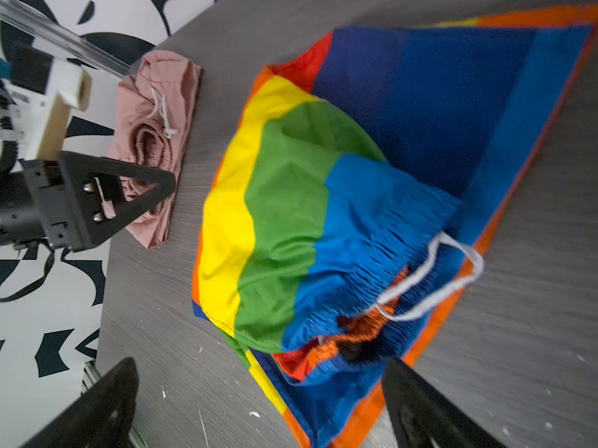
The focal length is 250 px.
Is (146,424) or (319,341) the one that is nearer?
(319,341)

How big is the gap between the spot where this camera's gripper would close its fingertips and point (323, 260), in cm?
10.5

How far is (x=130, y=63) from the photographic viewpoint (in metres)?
0.583

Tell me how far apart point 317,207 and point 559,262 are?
0.467 feet

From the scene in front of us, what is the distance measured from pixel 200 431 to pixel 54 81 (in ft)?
1.330

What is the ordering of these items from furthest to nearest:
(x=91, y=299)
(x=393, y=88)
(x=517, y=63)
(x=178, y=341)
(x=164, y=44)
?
(x=91, y=299) → (x=164, y=44) → (x=178, y=341) → (x=393, y=88) → (x=517, y=63)

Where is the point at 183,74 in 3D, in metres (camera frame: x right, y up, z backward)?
(-0.184, 0.222, -0.378)

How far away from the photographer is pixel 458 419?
0.069 meters

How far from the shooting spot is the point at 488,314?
18.3 centimetres

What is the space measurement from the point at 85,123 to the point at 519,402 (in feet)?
2.735

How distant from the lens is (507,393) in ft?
0.573

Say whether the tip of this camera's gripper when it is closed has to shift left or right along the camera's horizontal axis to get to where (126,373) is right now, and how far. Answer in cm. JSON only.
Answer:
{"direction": "left", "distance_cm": 4.4}

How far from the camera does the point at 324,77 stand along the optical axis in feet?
0.776

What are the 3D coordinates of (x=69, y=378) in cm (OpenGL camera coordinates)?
(-57.9, -36.8, -56.0)

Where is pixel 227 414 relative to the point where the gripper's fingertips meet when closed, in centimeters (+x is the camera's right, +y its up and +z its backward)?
(-7.5, -17.1, -20.9)

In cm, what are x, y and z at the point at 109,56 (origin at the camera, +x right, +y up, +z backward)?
(-46.6, 38.6, -56.2)

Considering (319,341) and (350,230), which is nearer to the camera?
(350,230)

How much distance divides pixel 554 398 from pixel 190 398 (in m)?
0.378

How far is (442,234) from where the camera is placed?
15.8 centimetres

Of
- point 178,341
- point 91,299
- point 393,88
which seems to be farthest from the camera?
point 91,299

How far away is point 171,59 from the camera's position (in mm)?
418

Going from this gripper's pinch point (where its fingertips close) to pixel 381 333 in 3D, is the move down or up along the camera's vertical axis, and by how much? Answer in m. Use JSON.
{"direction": "down", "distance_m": 0.026}

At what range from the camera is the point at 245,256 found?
229mm

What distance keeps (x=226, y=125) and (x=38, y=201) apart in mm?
240

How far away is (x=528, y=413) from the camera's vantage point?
0.169m

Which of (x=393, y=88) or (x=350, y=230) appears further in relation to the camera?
(x=393, y=88)

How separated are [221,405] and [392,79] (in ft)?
1.234
